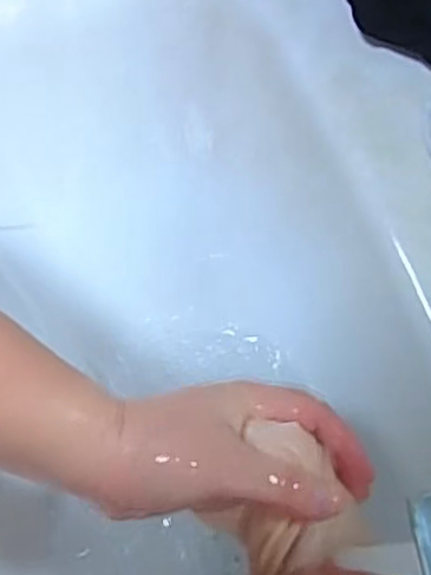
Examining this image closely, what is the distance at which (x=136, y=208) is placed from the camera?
460 millimetres

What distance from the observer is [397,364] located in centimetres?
41.0

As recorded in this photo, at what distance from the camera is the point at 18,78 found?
1.437 feet

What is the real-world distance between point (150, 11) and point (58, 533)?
12.74 inches

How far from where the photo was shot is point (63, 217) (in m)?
0.46

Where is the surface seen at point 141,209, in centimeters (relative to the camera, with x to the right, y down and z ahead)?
(-4.7, -5.1, 46.1)

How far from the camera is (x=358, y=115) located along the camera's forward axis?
0.40 meters

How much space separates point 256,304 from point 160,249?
72mm

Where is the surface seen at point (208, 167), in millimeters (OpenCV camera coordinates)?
(-4, -77, 450)

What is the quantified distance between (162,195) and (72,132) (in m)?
0.07

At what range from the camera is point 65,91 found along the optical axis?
17.41 inches

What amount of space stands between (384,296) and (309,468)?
0.428ft

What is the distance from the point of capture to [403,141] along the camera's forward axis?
0.39 metres

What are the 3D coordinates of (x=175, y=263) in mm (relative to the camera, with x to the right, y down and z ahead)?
(-26, -17, 470)

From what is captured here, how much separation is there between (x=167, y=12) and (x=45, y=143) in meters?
0.11

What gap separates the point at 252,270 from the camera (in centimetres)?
46.6

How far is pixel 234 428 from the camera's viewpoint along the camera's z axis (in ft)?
1.06
